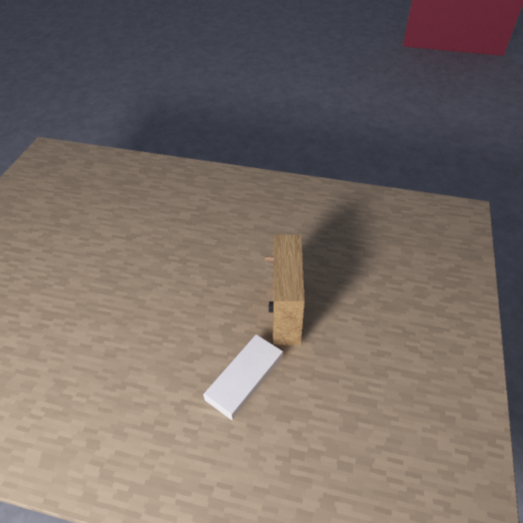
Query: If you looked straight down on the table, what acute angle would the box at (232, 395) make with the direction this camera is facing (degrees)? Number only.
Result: 38
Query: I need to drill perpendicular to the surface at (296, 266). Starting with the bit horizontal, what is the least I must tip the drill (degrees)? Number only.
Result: 90
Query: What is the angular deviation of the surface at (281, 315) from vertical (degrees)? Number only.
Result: 0
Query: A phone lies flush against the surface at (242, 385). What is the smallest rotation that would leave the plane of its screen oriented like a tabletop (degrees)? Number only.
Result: 0
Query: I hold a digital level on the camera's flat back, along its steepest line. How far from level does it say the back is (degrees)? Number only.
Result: 41
